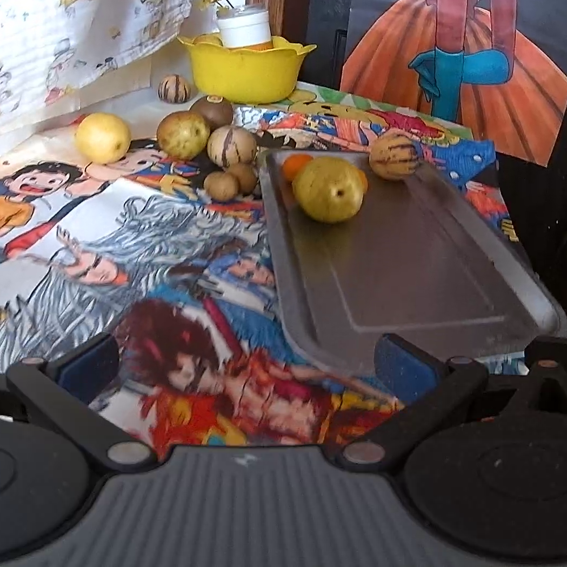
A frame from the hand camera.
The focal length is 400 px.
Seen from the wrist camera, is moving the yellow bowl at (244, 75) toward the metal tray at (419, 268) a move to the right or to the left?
right
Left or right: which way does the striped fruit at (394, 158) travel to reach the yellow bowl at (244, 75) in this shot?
left
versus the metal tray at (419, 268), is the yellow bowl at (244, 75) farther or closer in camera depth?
farther
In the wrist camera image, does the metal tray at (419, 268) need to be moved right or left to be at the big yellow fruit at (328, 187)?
left
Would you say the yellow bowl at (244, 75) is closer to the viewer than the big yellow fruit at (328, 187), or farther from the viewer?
farther
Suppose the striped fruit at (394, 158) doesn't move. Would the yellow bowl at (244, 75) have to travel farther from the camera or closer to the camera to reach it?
closer
